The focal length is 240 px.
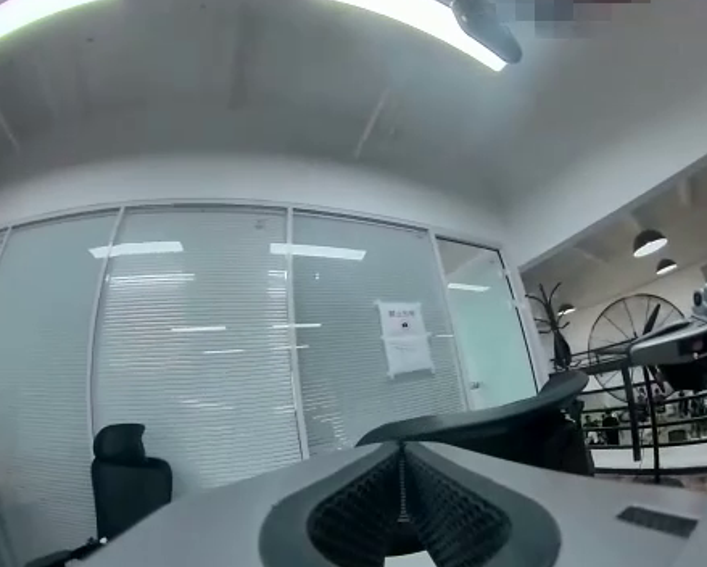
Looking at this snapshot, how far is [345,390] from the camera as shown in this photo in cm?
117.4

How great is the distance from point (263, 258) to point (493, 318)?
1752 mm

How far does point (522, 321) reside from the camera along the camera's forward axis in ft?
5.925

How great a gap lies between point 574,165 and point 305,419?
2800 millimetres

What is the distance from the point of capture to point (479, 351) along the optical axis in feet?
5.231

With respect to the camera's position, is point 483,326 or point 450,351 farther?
point 483,326

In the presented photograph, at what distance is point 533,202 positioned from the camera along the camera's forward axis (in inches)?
75.66

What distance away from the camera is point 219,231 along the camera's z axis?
133.6 cm

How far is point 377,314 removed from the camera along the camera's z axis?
1.420 m

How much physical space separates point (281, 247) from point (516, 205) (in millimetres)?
2255

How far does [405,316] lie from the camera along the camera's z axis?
4.839ft

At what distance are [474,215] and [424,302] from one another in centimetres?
119.8

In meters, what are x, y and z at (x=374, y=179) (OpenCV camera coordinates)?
(0.146, -0.827, 1.894)

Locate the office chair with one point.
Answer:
(535,414)

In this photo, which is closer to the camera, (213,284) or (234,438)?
(234,438)

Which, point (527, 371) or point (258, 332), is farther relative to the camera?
point (527, 371)

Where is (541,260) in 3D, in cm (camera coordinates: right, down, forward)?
(171.7, -27.7, 184.5)

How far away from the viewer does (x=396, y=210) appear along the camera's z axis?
1.829m
